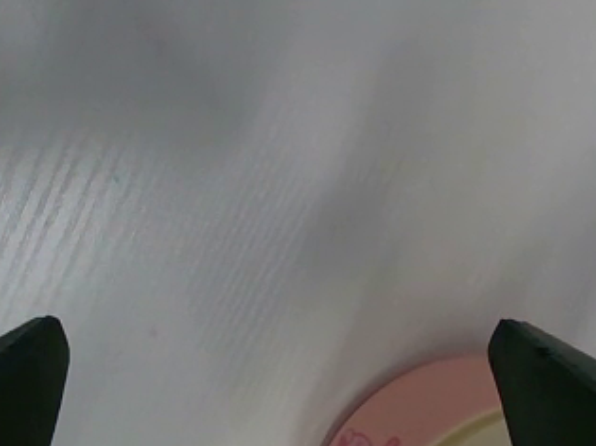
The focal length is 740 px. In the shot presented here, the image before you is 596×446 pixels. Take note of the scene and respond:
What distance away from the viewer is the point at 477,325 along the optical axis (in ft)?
0.964

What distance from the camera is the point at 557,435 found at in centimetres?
11.5

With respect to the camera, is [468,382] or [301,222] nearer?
[301,222]

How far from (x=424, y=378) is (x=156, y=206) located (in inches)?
5.14

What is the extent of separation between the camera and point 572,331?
0.321m

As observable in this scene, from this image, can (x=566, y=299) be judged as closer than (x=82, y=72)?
No

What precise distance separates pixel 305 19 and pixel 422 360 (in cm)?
14.3

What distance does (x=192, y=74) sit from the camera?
0.206 meters

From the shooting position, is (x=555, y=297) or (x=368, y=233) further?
(x=555, y=297)

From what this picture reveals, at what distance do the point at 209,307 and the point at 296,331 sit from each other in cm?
3.5

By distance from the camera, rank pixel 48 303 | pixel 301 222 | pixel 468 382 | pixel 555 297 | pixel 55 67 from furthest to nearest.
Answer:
pixel 555 297 → pixel 468 382 → pixel 301 222 → pixel 48 303 → pixel 55 67

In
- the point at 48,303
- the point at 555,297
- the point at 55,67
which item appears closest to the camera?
the point at 55,67

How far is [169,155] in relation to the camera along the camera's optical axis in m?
0.212

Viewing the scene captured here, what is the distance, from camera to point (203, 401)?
250 millimetres

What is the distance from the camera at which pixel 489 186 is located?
0.268 m

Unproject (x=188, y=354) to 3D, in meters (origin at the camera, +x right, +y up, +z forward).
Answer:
(-0.036, -0.043, 0.240)

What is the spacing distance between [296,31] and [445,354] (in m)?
0.146

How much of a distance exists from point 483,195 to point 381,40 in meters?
0.075

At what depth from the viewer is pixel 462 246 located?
0.898ft

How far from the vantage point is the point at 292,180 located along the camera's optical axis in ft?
0.760

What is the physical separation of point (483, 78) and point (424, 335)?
0.326 feet

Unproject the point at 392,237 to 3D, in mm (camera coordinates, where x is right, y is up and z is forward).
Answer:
(33, -5, 258)

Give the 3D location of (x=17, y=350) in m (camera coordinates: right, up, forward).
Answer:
(-0.047, -0.021, 0.121)
